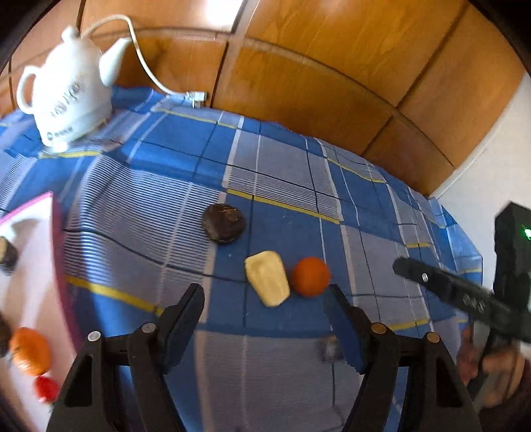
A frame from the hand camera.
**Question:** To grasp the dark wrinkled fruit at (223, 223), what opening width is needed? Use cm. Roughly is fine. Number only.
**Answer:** 4

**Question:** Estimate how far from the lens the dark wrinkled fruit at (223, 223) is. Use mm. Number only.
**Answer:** 190

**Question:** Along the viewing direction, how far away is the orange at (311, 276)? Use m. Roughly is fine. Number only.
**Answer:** 0.18

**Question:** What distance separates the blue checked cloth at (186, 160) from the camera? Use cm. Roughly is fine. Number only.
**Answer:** 24

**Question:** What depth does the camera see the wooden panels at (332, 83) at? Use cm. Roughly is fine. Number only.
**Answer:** 31

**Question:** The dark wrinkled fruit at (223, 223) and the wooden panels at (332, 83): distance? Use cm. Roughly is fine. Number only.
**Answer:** 36

